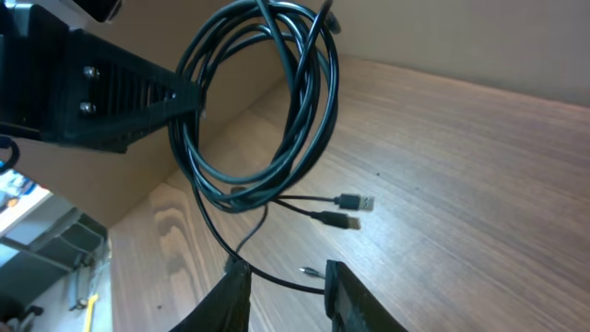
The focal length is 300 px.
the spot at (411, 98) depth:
22.8 in
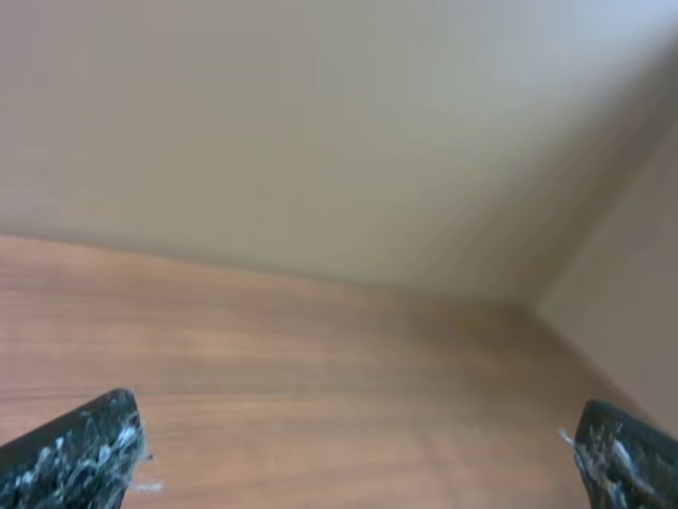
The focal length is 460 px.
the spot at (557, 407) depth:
27.8 in
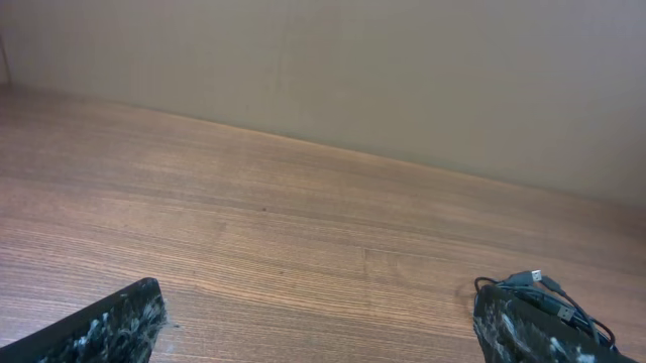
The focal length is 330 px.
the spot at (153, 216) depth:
14.2 in
